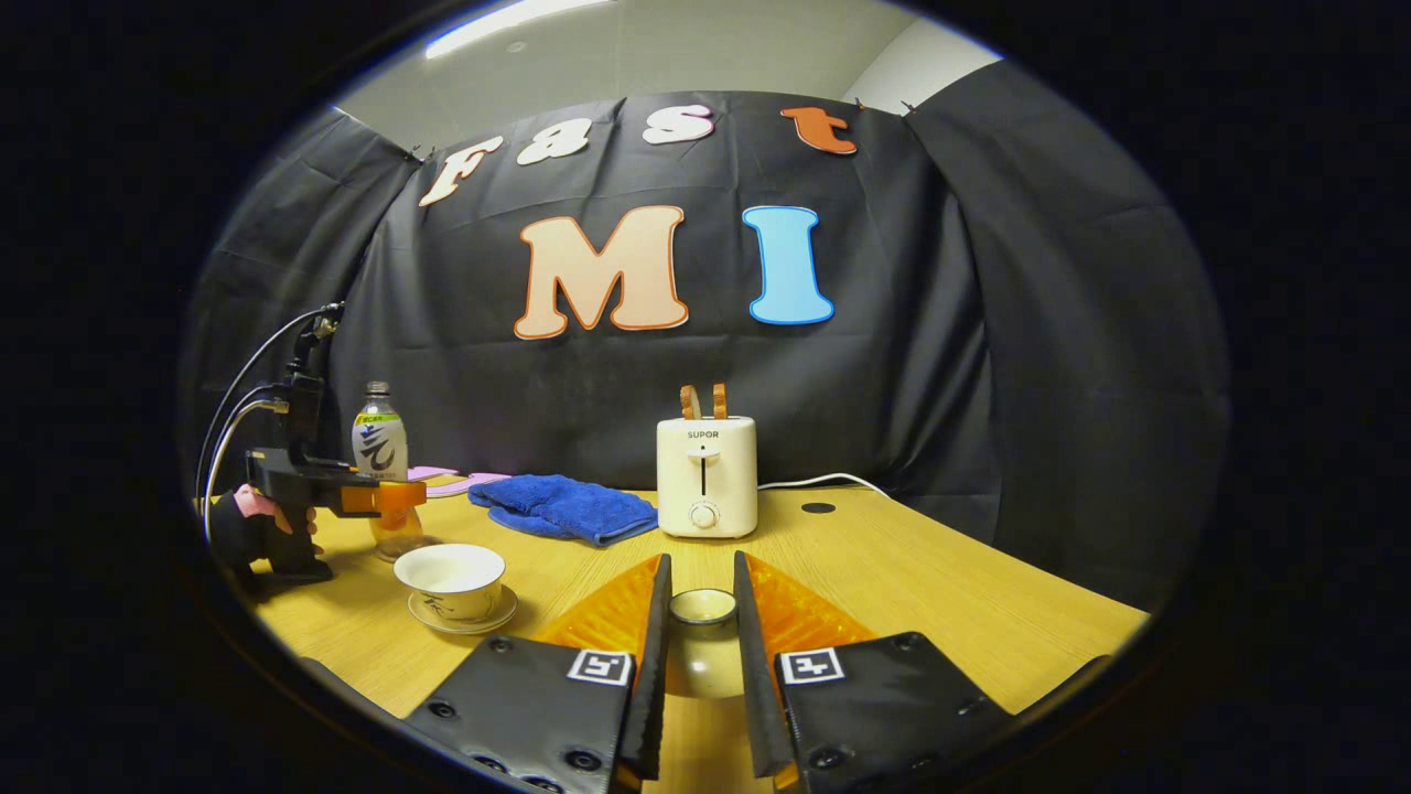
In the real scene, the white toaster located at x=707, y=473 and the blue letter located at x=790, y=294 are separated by 45 cm, point to point.
